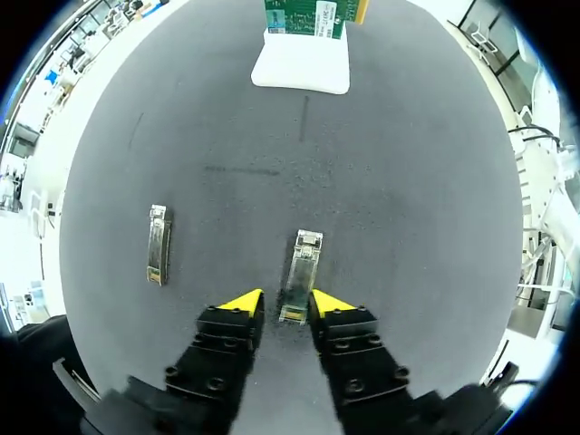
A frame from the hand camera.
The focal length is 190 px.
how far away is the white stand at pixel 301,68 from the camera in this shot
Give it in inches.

Its depth is about 4.8in.

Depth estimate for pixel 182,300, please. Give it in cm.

11.0cm from the camera.

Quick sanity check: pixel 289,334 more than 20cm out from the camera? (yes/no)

no

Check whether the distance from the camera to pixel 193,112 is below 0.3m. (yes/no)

yes

